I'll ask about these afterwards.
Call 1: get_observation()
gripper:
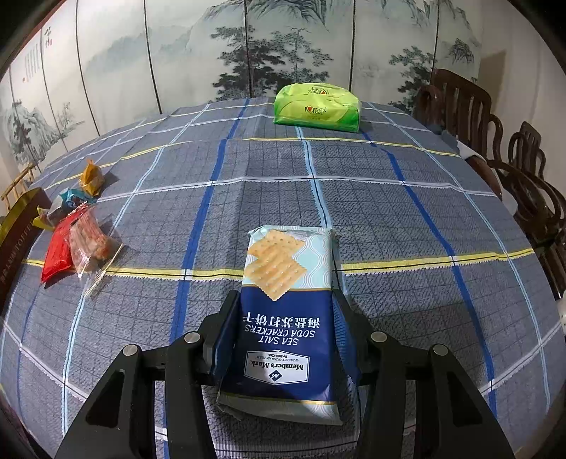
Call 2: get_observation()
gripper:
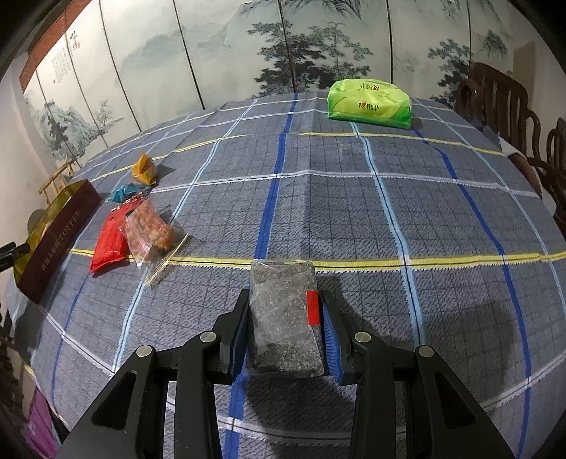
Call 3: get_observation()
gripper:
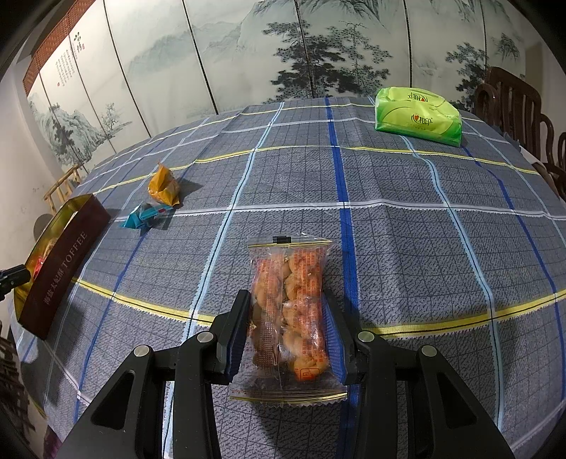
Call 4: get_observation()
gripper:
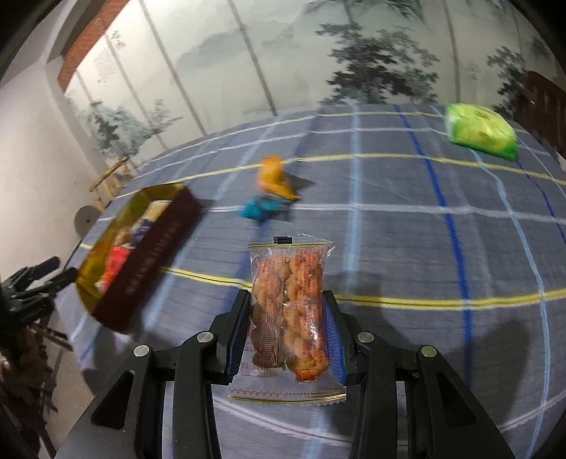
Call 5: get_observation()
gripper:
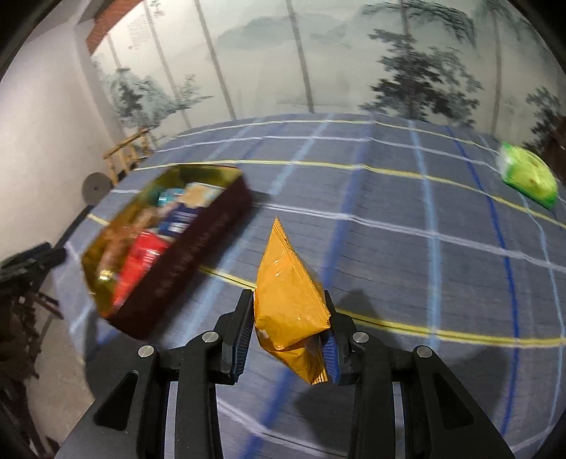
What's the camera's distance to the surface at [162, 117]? about 136.9 cm
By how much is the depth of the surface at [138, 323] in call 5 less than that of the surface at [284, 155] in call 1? 7.1 cm
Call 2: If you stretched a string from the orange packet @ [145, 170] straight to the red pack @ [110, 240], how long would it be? about 12.4 cm
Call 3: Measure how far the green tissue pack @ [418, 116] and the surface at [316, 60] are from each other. about 76.9 cm
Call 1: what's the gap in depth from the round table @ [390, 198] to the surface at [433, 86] about 51.5 cm
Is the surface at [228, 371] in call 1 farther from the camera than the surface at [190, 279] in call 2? no
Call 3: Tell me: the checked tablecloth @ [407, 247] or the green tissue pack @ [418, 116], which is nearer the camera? the checked tablecloth
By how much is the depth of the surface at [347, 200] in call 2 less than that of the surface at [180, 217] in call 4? 10.4 cm
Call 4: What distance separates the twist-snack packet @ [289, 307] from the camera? about 10.7 cm
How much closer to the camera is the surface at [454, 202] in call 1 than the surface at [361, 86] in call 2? 8.0 cm
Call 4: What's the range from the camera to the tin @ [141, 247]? about 23.5 cm
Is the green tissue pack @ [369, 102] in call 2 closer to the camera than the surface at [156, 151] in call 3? yes
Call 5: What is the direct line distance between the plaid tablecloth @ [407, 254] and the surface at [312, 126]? about 37.7 cm
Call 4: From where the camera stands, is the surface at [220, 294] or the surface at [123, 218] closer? the surface at [220, 294]
